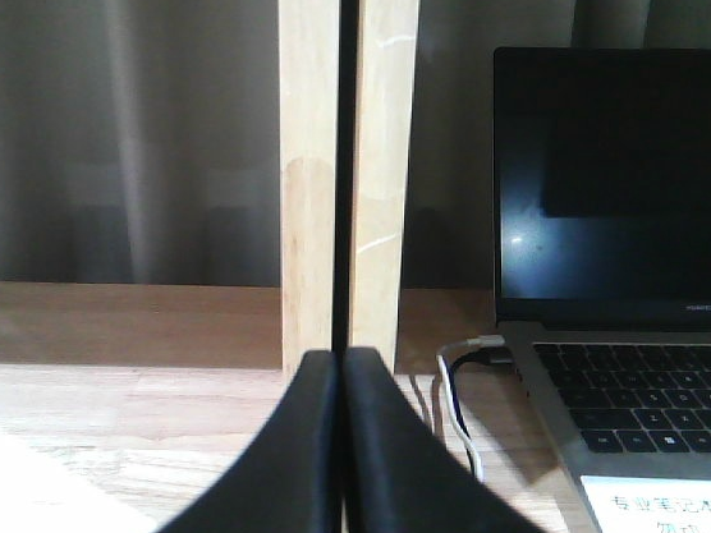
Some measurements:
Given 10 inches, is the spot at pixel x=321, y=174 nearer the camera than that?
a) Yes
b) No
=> a
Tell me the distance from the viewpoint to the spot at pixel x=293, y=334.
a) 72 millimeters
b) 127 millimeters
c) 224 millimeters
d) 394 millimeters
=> c
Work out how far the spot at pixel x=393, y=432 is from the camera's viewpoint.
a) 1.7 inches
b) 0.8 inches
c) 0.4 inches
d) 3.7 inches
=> d
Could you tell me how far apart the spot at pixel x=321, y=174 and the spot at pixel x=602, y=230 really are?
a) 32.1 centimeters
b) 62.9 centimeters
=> a
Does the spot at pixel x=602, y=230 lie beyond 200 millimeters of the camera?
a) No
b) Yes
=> b
